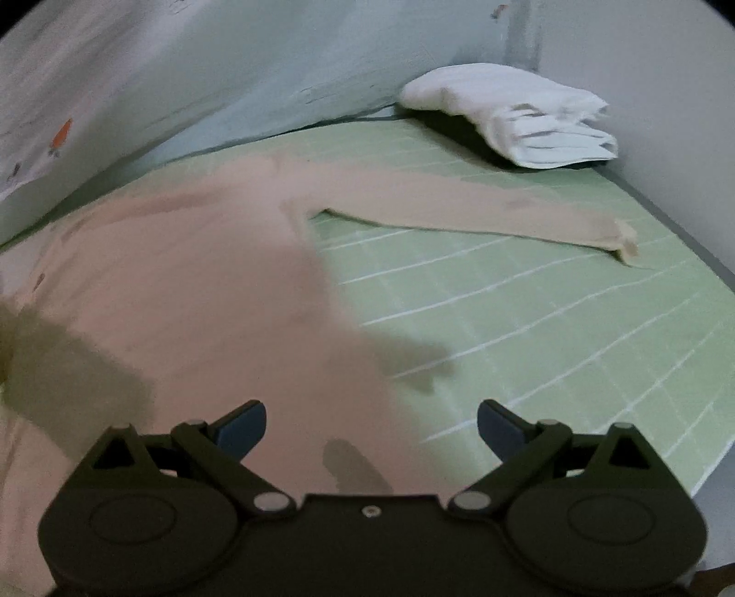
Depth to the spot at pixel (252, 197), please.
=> 359 mm
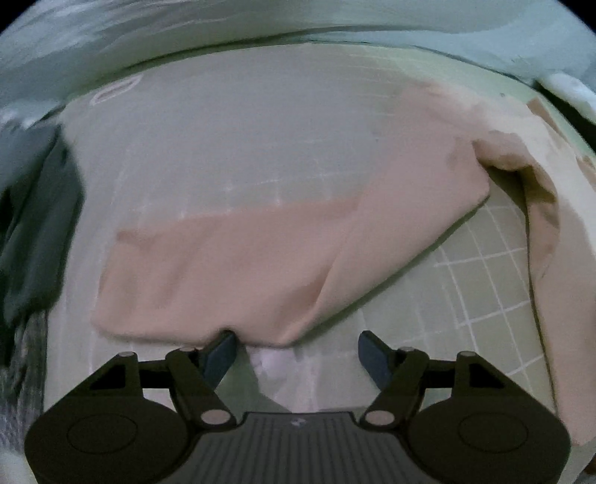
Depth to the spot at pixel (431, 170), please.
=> 234 mm
